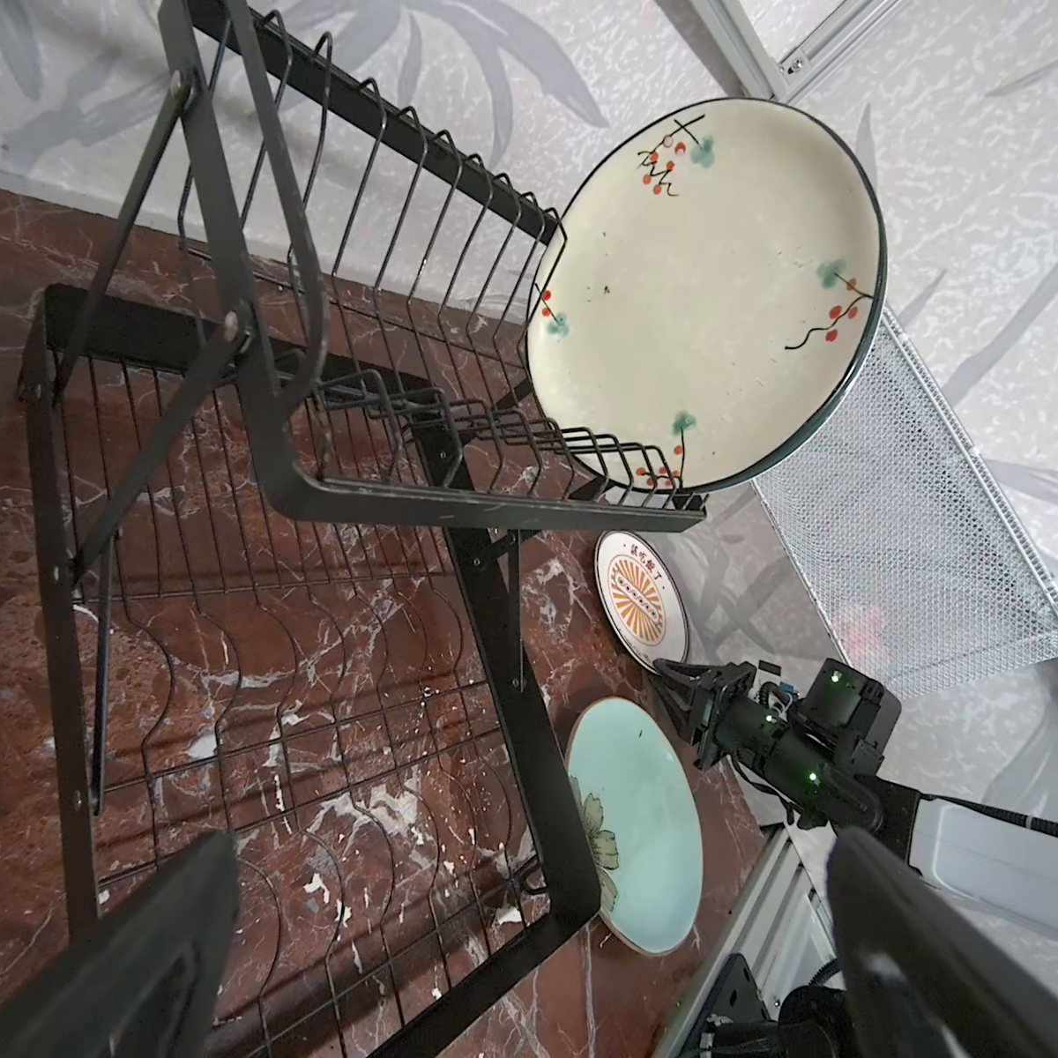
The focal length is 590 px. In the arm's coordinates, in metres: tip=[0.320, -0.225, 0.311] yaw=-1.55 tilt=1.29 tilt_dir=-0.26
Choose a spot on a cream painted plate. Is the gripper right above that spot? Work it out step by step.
Cream painted plate: at (714, 266)
Spot straight below the gripper: (58, 992)
Error right in the picture ≈ 0.111 m
Error up in the picture ≈ 0.290 m
Picture right, in the arm's axes = (cos(yaw), sin(yaw)) = (cos(-1.55), sin(-1.55)) = (0.021, -1.000)
Picture up, in the arm's axes = (-sin(yaw), cos(yaw)) = (1.000, 0.021)
Move = error right * picture right + error up * picture up = 0.111 * (0.021, -1.000) + 0.290 * (1.000, 0.021) = (0.292, -0.105) m
Target = tip + move = (0.320, -0.225) + (0.292, -0.105) = (0.612, -0.330) m
Distance to move = sqrt(0.292^2 + (-0.105)^2) = 0.310 m
Lined up (within 0.02 m)? 0.310 >= 0.02, so no
